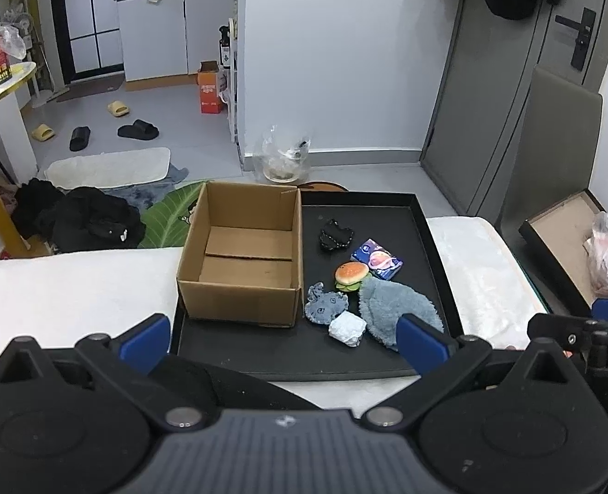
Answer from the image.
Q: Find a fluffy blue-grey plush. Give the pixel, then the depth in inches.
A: x=391, y=305, 17.8 inches
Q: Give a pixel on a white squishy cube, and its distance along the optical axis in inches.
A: x=347, y=328, 17.9 inches
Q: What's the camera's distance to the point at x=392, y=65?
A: 51.2 inches.
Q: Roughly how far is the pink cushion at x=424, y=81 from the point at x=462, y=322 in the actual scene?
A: I can't tell, because I don't see any pink cushion.
